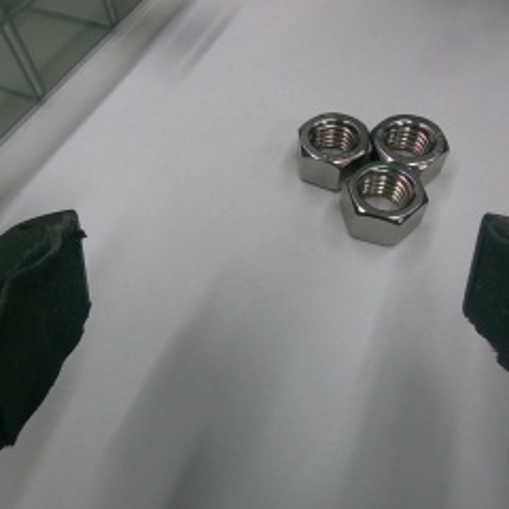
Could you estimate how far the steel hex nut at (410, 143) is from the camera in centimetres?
Approx. 14.3 centimetres.
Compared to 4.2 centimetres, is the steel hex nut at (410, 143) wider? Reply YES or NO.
NO.
